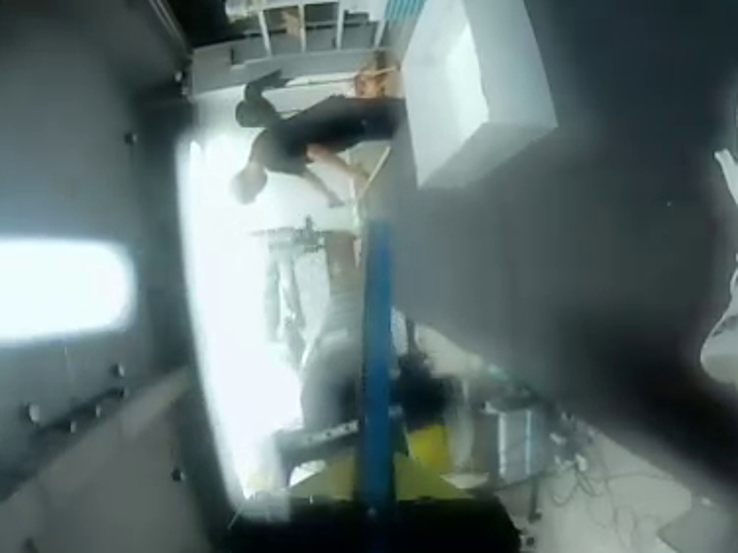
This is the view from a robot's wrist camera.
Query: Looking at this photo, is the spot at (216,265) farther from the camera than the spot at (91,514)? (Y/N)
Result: Y
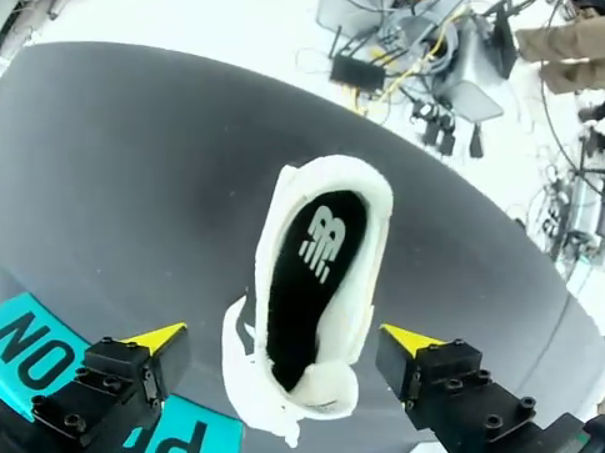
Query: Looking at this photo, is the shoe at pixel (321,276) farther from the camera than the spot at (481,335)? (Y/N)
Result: N
